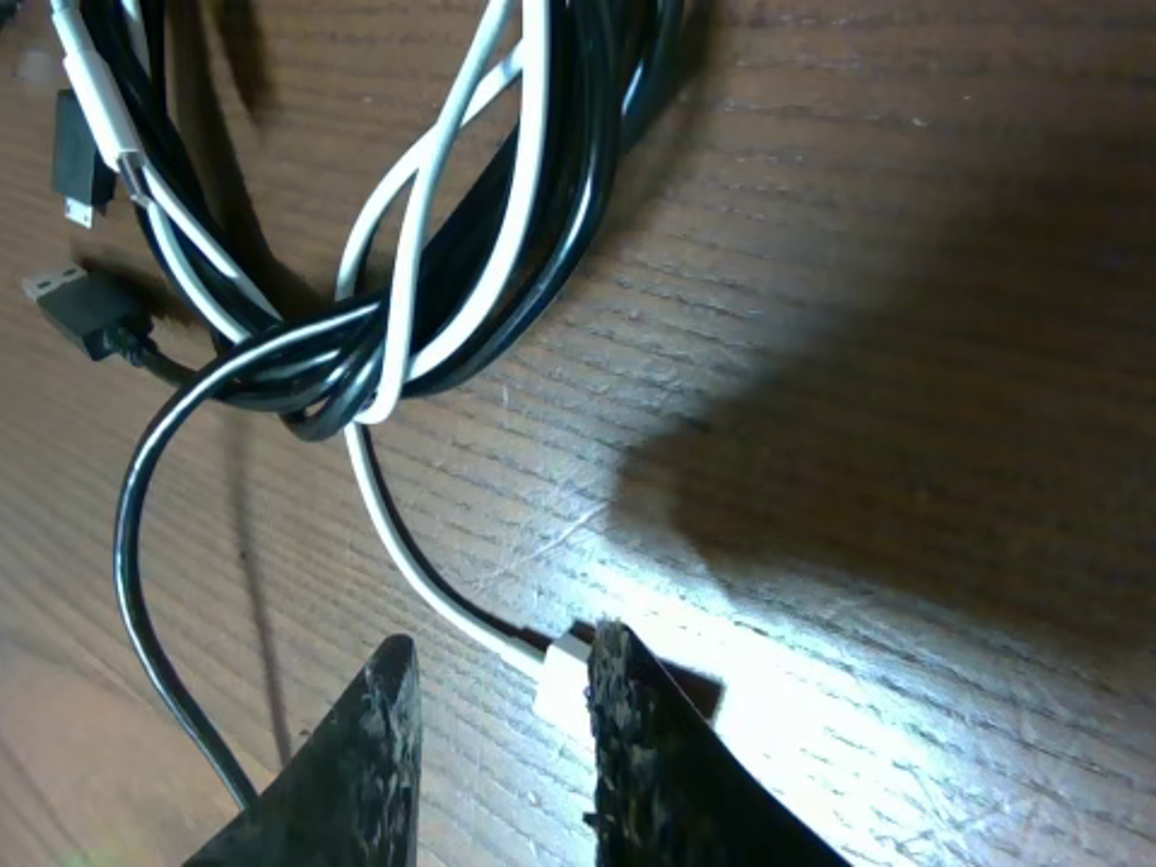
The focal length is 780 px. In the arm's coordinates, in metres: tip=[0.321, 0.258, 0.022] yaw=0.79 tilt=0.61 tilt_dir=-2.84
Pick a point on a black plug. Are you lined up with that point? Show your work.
Black plug: pixel (90, 302)
Where the gripper would land if lowered vertically: (593, 628)
Gap right in the picture ≈ -0.108 m
Gap up in the picture ≈ 0.049 m
Picture right, in the arm's axes = (cos(yaw), sin(yaw)) = (cos(0.79), sin(0.79)) = (0.704, 0.710)
Picture up, in the arm's axes = (-sin(yaw), cos(yaw)) = (-0.710, 0.704)
Move = gap right · picture right + gap up · picture up = -0.108 · (0.704, 0.710) + 0.049 · (-0.710, 0.704) = (-0.111, -0.042) m
New position = tip + move = (0.321, 0.258) + (-0.111, -0.042) = (0.210, 0.216) m
Distance to move = √((-0.111)² + (-0.042)²) = 0.119 m
Lined up (within 0.02 m)? 0.119 ≥ 0.02, so no
